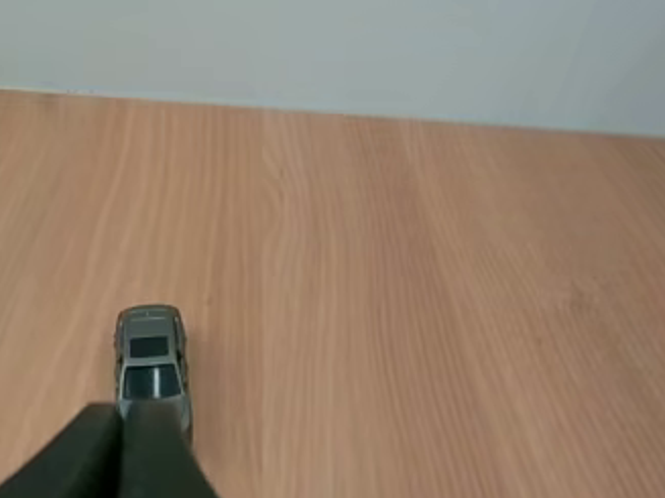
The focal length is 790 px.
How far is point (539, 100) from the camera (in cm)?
47.8
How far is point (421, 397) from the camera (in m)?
0.300
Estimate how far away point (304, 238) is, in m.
0.378
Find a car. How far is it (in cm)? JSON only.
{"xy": [147, 334], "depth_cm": 28.8}
